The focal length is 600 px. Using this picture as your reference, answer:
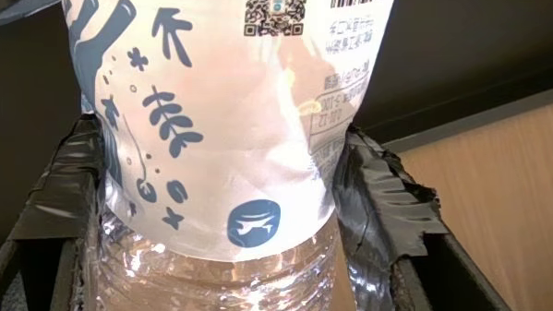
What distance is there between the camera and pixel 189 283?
0.381ft

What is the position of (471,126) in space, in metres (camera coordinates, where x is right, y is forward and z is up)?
(0.138, 0.466, 0.020)

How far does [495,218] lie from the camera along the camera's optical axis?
49.2 centimetres

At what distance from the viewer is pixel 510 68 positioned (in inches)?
18.60

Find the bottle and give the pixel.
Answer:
(218,118)

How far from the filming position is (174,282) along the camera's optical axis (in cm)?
11.6

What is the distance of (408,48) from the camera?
0.46 metres

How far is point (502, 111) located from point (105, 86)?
0.41m

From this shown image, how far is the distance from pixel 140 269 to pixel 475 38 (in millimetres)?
400

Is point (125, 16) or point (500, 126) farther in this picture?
point (500, 126)

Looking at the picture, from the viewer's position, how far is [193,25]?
89mm

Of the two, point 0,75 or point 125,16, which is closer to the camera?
point 125,16

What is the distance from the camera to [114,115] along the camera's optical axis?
0.10 metres

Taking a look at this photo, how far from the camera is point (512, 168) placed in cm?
48.0

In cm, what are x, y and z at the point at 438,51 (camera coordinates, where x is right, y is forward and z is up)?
(11.5, 46.4, 7.6)

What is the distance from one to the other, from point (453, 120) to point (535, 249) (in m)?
0.13

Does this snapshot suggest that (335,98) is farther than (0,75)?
No

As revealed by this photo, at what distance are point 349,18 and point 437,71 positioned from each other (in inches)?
15.27
